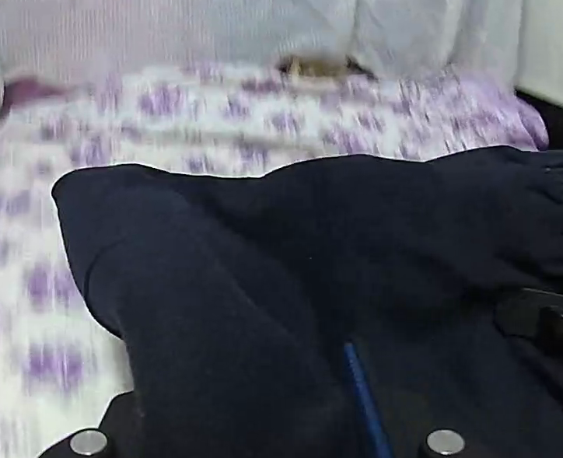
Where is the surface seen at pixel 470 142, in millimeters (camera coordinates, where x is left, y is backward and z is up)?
(-334, -787, 152)

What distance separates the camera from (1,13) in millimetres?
611

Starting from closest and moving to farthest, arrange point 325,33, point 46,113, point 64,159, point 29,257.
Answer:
1. point 29,257
2. point 64,159
3. point 46,113
4. point 325,33

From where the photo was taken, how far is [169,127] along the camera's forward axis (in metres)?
0.657

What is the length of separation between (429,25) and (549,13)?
0.351 m

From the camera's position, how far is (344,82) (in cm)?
79.4

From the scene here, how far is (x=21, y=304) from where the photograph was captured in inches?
13.00

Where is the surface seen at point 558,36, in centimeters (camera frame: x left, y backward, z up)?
(-63.6, -89.6, 43.8)

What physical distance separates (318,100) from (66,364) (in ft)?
1.922

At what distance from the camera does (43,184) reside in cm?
51.1

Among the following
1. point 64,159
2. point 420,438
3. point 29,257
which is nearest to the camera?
point 420,438

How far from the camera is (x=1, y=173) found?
1.680 ft

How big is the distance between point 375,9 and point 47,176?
0.607 metres

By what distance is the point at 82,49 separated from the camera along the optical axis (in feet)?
2.261

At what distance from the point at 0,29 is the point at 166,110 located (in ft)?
1.054

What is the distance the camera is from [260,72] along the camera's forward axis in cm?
74.0

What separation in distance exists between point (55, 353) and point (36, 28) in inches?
23.14

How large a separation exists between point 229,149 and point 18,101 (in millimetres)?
375

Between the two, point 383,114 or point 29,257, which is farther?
point 383,114

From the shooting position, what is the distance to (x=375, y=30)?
2.601 ft

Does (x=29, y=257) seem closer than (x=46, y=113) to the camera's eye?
Yes

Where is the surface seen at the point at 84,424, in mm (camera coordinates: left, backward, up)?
(117, -251, -117)

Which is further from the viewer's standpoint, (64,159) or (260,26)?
(260,26)
